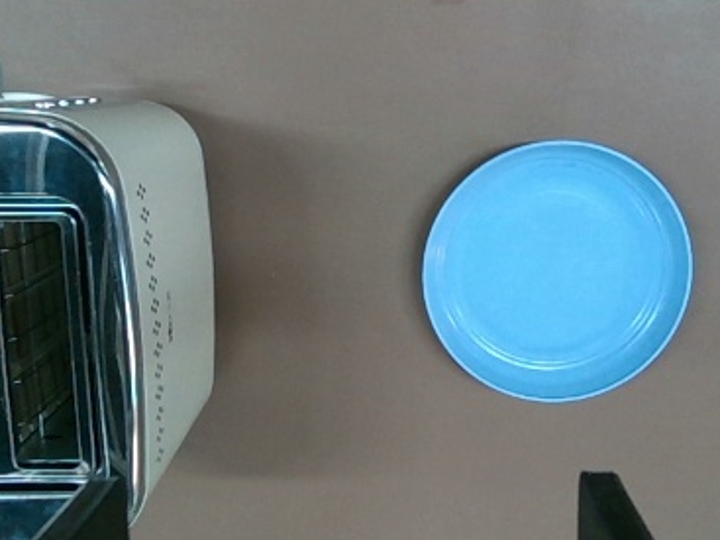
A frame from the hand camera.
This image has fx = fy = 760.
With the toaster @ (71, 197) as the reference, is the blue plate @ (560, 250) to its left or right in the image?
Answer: right
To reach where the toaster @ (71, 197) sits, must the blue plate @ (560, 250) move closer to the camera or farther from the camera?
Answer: closer
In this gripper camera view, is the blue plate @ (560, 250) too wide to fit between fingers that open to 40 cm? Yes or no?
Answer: no
